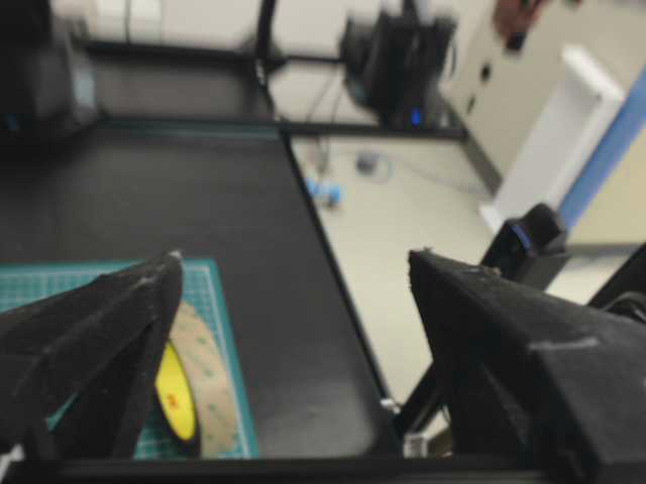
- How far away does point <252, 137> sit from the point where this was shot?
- Depth: 0.814 meters.
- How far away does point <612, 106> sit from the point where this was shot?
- Depth: 1.593 meters.
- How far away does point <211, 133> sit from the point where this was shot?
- Depth: 0.799 meters.
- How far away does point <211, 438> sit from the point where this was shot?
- Depth: 0.416 meters.
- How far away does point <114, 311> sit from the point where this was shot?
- Depth: 0.115 meters.
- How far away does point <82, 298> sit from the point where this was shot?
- Depth: 0.119 meters.
